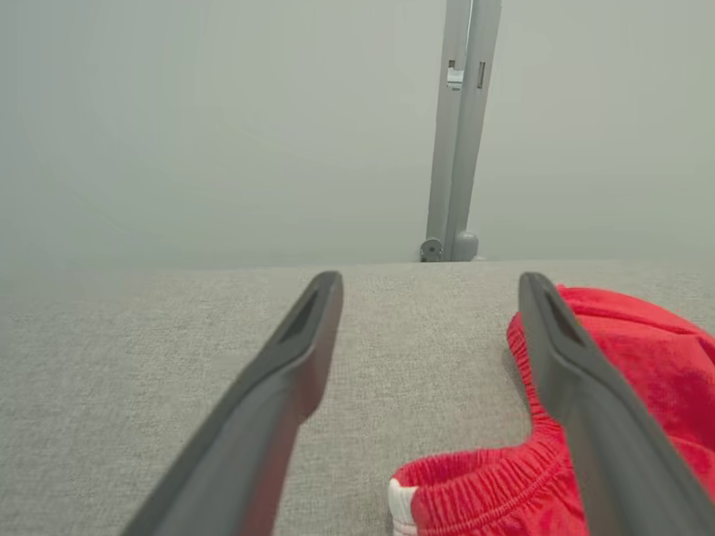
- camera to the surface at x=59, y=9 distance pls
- Maybe 18.8 inches.
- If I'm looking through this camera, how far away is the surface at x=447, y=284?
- Depth: 13.2 inches.
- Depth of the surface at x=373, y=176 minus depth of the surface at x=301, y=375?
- Estimated 20.3 inches.
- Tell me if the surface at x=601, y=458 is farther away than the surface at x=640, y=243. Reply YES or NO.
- NO
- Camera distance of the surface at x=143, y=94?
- I'd say 20.8 inches.
